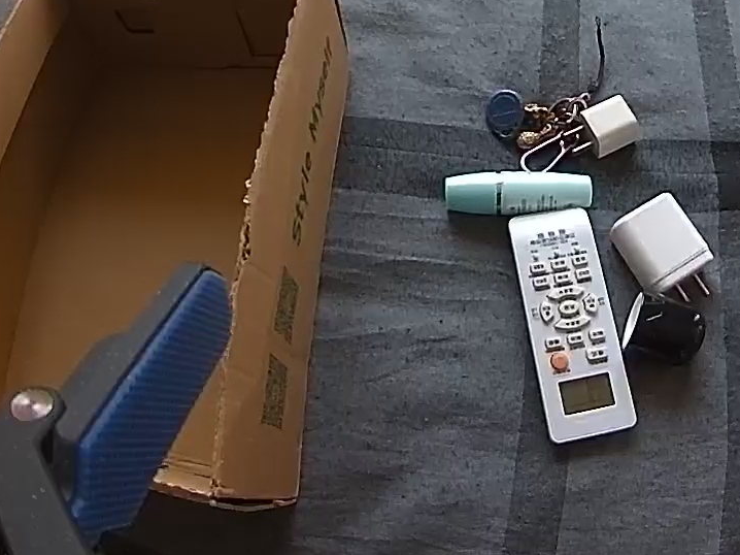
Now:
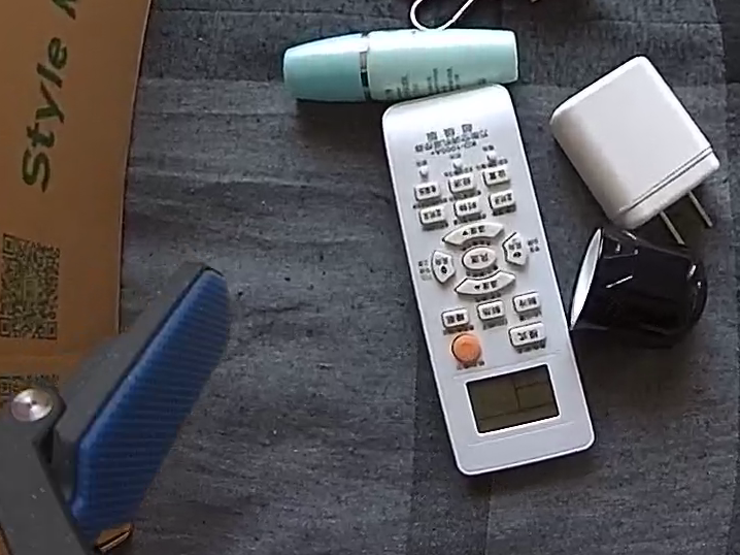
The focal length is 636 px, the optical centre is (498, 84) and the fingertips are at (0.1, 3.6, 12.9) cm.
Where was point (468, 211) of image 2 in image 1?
[563, 279]
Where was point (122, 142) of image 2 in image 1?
[322, 230]
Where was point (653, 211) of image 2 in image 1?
[672, 283]
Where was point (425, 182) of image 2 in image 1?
[536, 262]
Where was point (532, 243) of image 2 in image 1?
[600, 300]
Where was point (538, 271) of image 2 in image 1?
[604, 316]
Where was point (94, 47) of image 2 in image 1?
[320, 165]
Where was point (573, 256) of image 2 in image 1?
[622, 309]
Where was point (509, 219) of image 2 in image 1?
[587, 285]
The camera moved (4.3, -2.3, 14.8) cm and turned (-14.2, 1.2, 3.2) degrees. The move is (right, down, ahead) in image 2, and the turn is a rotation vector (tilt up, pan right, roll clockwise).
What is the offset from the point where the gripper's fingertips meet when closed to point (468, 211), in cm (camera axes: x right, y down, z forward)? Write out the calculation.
Same point in image 1: (563, 279)
Lens distortion: too large to triangulate
Depth ≈ 21.2 cm
Right of the camera = (x - centre x) · depth / focal length = (468 - 498) · 21.2 / 636 = -1.0 cm
Down from the camera = (y - centre y) · depth / focal length = (211 - 84) · 21.2 / 636 = 4.2 cm
From the fingertips = (right, down, depth) - fingertips = (-1.0, 4.2, 21.2) - (0.1, 3.6, 12.9) = (-1.1, 0.6, 8.3) cm
Between the fingers? no
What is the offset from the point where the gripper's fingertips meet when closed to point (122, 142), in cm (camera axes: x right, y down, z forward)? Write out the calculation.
Same point in image 1: (322, 230)
Lens distortion: too large to triangulate
Depth ≈ 22.3 cm
Right of the camera ≈ -15.1 cm
Down from the camera ≈ 2.3 cm
From the fingertips = (right, down, depth) - fingertips = (-15.1, 2.3, 22.3) - (0.1, 3.6, 12.9) = (-15.2, -1.3, 9.4) cm
Between the fingers? no
